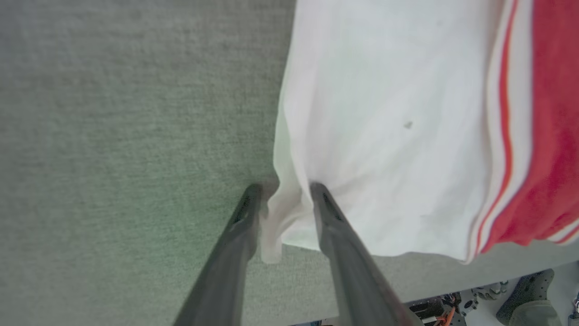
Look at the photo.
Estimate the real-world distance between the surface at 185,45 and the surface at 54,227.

It's about 9 cm.

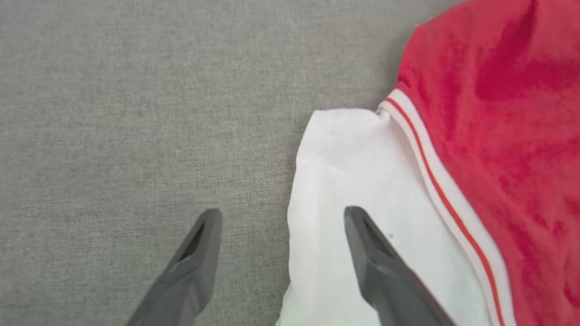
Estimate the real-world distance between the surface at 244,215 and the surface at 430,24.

It's about 16 cm.

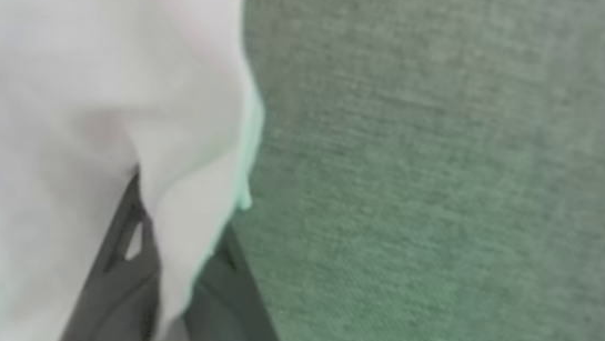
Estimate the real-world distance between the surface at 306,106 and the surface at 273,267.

It's about 3 cm.

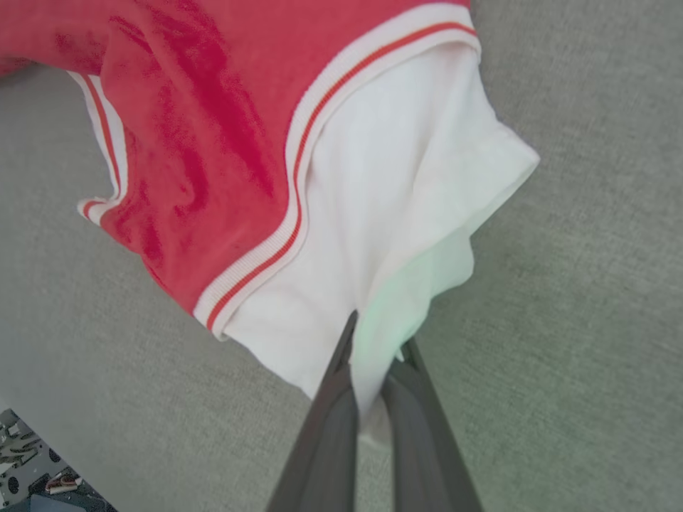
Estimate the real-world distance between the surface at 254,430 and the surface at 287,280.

It's about 8 cm.

